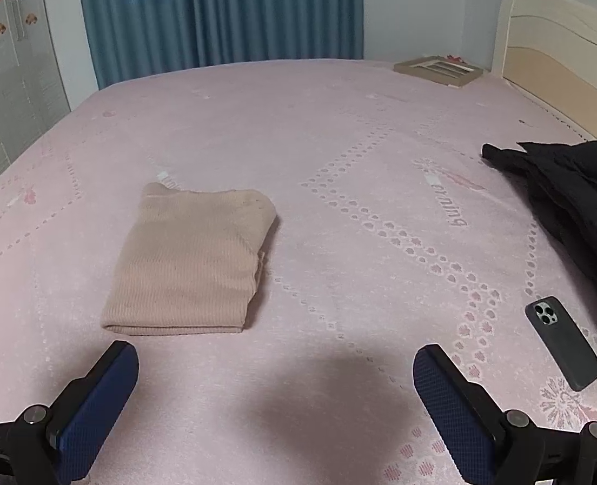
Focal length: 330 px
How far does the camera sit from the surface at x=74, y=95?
6.6 feet
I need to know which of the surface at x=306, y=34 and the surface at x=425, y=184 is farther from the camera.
the surface at x=306, y=34
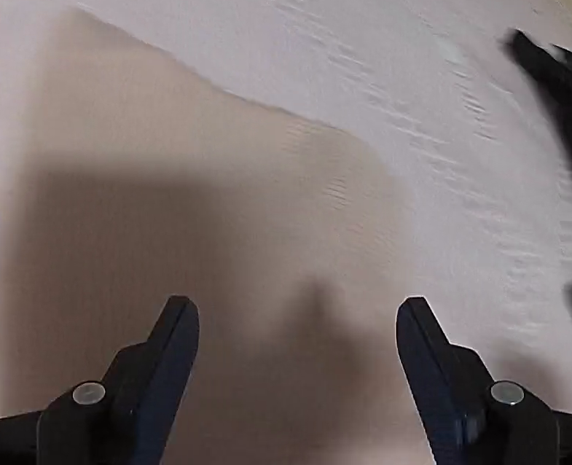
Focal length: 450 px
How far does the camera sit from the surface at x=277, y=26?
1.3 feet
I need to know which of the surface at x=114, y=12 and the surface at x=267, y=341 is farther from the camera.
the surface at x=114, y=12
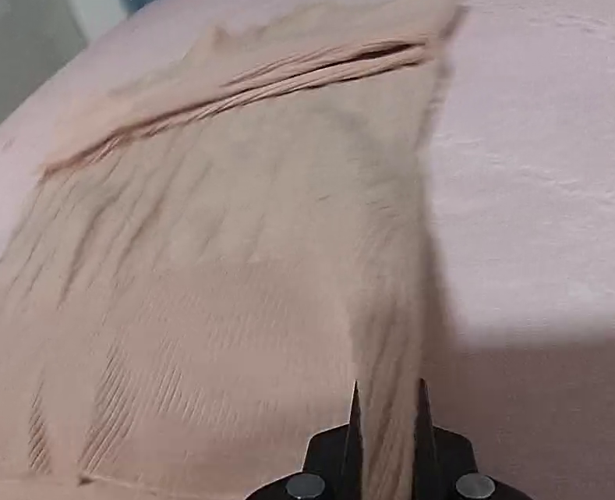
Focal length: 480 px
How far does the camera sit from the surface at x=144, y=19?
3.9 feet
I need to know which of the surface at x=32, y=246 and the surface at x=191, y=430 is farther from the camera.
the surface at x=32, y=246
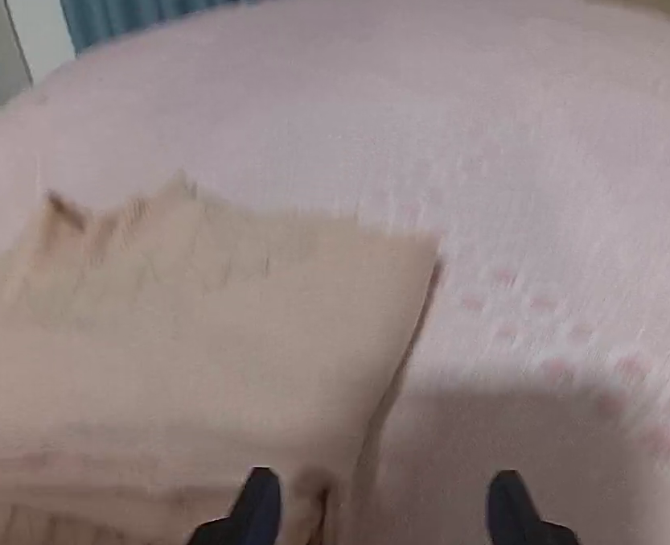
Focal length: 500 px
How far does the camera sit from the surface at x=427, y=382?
0.6 feet
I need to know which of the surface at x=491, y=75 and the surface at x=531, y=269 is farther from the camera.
the surface at x=491, y=75
